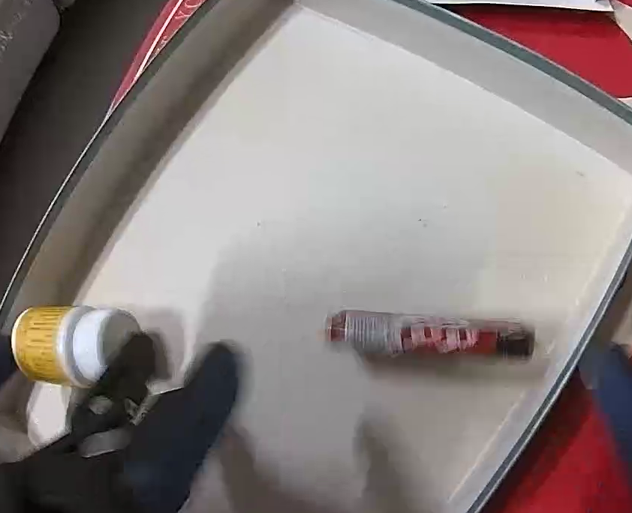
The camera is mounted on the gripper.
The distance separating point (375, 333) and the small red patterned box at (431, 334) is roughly 0.02 metres.
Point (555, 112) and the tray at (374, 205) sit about 0.08 metres from each other.
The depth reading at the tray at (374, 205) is 0.18 metres.
